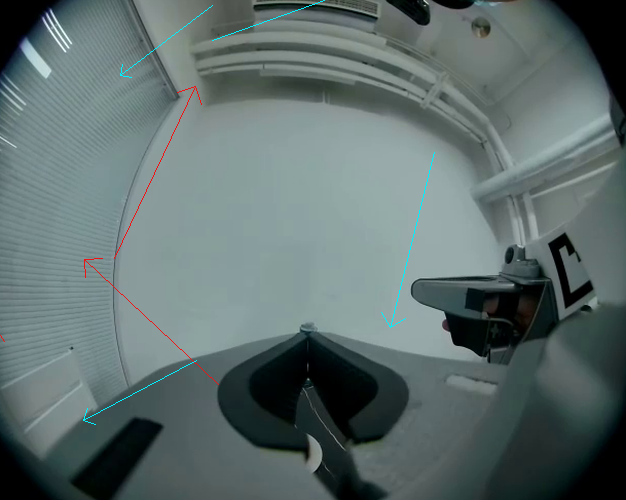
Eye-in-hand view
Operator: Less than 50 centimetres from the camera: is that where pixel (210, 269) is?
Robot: No.
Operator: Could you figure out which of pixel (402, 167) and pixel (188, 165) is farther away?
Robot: Pixel (402, 167).
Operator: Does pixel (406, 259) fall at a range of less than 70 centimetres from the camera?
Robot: No.
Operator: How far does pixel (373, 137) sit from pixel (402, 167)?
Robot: 35.3 centimetres.
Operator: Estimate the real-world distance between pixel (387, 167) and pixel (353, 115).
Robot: 60.3 centimetres.
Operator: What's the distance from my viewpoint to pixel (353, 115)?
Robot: 110.7 centimetres.
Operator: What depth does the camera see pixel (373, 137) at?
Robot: 109.2 centimetres.
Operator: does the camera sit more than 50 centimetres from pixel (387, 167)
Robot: Yes.
